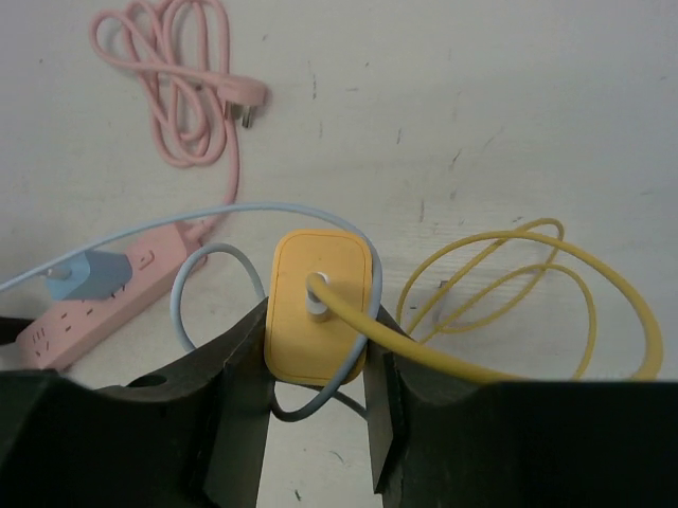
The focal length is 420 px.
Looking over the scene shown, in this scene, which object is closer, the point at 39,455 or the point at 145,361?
the point at 39,455

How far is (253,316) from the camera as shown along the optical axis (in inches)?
4.76

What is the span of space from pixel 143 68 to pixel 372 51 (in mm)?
216

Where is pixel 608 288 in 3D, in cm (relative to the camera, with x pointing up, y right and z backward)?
(-1.8, 16.9, -25.7)

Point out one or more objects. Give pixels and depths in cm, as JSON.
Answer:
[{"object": "yellow plug", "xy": [334, 344], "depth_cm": 10.8}, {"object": "blue plug", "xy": [95, 273], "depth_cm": 31.1}]

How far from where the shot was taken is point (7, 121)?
1.453 feet

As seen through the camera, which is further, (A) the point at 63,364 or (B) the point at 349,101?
(A) the point at 63,364

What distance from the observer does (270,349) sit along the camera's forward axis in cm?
11.0

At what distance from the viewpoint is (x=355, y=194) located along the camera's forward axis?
1.032ft

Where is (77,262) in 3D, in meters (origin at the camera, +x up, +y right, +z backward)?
(-0.002, -0.197, -0.309)

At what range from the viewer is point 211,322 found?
1.135 ft

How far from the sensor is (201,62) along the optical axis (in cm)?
36.6

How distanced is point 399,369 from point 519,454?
0.175 feet

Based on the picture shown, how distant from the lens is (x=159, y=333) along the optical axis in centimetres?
36.2

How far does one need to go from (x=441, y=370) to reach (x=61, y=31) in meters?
0.532

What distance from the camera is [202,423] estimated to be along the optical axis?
0.060 meters

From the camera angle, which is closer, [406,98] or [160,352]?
[406,98]

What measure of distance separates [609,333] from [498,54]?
202mm
